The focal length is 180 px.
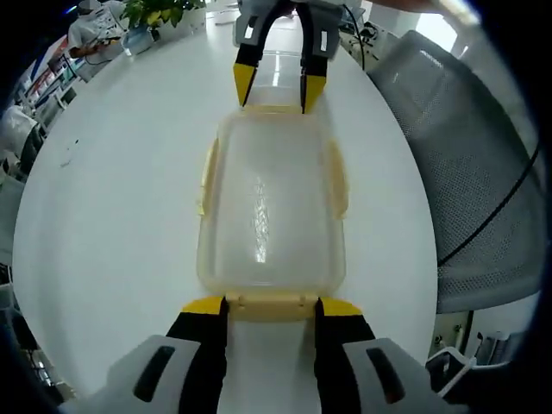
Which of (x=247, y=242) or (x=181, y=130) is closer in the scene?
(x=247, y=242)

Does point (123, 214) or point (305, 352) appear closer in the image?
point (305, 352)

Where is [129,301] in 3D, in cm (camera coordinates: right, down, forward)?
(-13.0, 7.9, 11.0)

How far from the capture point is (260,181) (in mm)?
152

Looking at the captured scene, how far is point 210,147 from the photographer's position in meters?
0.159

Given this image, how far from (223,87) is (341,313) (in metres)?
0.278

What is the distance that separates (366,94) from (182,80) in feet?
0.988

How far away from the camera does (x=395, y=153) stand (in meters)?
0.176

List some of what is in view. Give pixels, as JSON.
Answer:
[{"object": "grey mesh chair", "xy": [466, 172]}, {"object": "potted plant", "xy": [155, 13]}, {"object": "clear plastic container", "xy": [272, 197]}, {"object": "round white table", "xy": [112, 215]}]

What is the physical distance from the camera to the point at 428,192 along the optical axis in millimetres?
179

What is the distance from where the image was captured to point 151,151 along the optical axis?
0.162 m

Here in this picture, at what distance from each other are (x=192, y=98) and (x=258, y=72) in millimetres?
108

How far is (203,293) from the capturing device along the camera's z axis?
12.0 cm

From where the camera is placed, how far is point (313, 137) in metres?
0.172

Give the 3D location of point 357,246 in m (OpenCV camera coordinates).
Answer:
(0.068, 0.027, 0.137)

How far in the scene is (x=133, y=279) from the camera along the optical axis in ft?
0.387

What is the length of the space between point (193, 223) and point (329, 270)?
0.372ft

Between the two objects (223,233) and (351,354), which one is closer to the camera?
(351,354)
